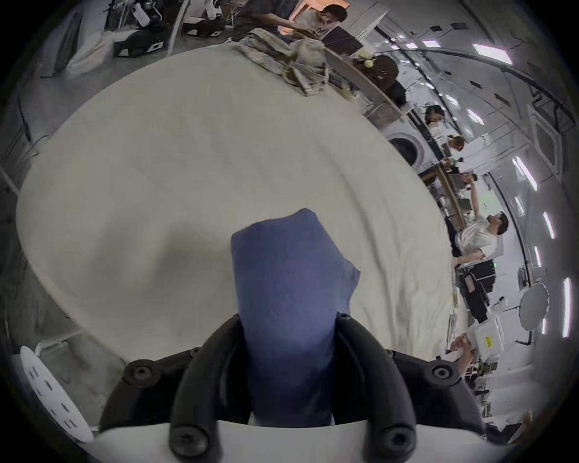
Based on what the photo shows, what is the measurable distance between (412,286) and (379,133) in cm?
79.5

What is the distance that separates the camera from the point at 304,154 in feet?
1.037

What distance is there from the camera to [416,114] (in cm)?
87.0

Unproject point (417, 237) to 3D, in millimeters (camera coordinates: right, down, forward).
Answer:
(479, 20, 529)

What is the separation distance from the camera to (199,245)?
0.575 ft

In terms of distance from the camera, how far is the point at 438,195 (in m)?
2.036

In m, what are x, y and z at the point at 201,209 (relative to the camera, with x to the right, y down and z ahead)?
(-0.105, -0.027, 0.187)

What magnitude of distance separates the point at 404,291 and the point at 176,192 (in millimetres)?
526

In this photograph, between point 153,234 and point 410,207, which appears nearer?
point 153,234

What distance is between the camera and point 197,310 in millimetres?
155

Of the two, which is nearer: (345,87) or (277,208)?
(277,208)

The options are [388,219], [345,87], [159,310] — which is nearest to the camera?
[159,310]

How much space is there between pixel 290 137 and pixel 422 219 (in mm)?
705

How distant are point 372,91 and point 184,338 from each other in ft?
5.111

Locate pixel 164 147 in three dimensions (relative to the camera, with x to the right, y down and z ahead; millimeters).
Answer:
(-173, -116, 177)

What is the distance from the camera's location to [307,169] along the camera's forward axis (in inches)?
12.01

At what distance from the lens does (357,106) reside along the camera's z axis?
126.8cm

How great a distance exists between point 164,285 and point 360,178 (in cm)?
45.6

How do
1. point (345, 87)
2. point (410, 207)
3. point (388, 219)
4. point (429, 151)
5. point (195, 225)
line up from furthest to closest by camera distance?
point (345, 87), point (429, 151), point (410, 207), point (388, 219), point (195, 225)

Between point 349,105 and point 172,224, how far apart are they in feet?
3.039

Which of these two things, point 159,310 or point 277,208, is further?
point 277,208

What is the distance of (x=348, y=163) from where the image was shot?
1.314 feet

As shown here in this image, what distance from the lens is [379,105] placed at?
1.070m
